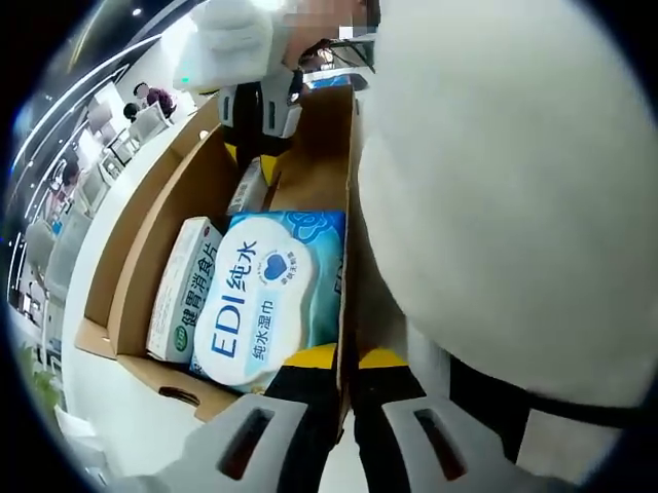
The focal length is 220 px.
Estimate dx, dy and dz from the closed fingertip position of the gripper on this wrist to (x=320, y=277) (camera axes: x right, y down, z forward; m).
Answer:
(-0.009, -0.035, 0.003)

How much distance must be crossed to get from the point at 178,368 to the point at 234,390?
0.188 ft

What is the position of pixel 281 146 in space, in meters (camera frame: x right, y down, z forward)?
(-0.055, -0.099, 0.183)

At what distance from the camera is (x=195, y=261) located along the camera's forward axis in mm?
141

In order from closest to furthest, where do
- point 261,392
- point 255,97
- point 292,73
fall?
point 261,392, point 292,73, point 255,97

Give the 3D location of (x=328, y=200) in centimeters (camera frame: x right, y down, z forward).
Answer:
(-1.1, -5.2, 22.0)

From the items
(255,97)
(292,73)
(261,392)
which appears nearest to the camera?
(261,392)

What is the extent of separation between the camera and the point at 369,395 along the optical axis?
0.063 meters

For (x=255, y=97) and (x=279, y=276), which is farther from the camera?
(x=255, y=97)

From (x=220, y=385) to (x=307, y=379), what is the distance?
0.260ft

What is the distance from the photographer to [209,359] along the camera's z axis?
102mm

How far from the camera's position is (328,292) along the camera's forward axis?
12.8cm

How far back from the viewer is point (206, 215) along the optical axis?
0.604ft

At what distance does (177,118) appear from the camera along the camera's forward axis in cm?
211.3

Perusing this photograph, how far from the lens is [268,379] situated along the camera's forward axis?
9.8 centimetres

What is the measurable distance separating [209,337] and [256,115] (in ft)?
0.621

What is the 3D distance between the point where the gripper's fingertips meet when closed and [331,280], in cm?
3.3

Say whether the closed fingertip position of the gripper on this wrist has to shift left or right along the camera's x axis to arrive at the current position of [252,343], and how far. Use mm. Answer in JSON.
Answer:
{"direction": "left", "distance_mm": 45}

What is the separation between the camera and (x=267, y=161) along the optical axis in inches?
8.79

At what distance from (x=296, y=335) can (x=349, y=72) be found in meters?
0.667

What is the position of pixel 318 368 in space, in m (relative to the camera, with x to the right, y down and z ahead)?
(-0.009, 0.049, 0.082)

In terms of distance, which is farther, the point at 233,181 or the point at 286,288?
the point at 233,181

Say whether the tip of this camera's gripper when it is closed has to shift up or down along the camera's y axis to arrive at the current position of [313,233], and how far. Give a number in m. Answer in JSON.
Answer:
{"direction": "up", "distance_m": 0.062}

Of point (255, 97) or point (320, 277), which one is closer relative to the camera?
point (320, 277)

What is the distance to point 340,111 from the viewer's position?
0.714 ft

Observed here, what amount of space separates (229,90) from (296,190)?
0.447 feet

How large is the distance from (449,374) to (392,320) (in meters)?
0.065
